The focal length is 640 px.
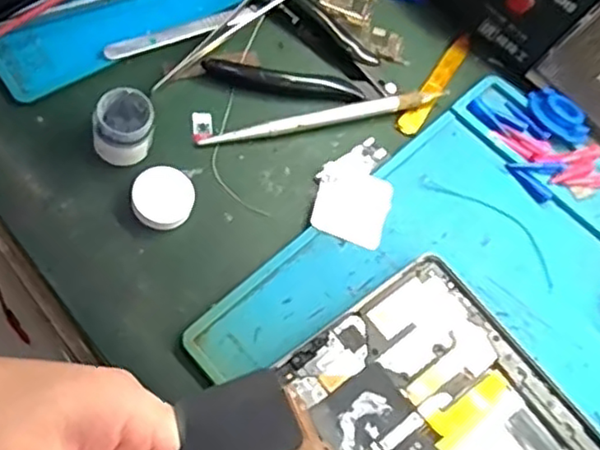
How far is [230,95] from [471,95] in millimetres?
138

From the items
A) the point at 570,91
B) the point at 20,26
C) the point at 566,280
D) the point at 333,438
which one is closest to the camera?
the point at 333,438

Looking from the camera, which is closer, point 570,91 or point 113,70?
point 113,70

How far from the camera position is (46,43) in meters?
0.340

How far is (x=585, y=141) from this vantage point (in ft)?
1.300

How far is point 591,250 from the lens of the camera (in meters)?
0.375

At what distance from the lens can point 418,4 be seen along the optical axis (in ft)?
1.390

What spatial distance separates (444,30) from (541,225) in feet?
0.434

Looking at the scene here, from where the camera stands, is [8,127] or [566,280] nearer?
[8,127]

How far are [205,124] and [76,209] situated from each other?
0.087 m

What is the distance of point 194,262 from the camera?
0.319 meters

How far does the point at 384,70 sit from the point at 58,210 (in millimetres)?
206

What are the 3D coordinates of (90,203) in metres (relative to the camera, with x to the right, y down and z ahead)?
(-0.106, -0.010, 0.311)

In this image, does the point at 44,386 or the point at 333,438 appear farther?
the point at 333,438

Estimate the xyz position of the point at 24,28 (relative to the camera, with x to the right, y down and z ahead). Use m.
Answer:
(-0.154, -0.111, 0.333)

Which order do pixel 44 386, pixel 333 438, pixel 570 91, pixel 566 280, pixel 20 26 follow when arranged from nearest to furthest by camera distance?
pixel 44 386
pixel 333 438
pixel 20 26
pixel 566 280
pixel 570 91

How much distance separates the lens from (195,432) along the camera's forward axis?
228 mm

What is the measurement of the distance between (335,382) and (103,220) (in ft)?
0.436

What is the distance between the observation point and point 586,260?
1.221 feet

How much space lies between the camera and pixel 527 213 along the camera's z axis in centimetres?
37.5

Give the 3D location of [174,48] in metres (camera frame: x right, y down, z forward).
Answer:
(-0.073, -0.103, 0.361)

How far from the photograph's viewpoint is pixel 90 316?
29.7 centimetres

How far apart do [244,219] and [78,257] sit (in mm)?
87
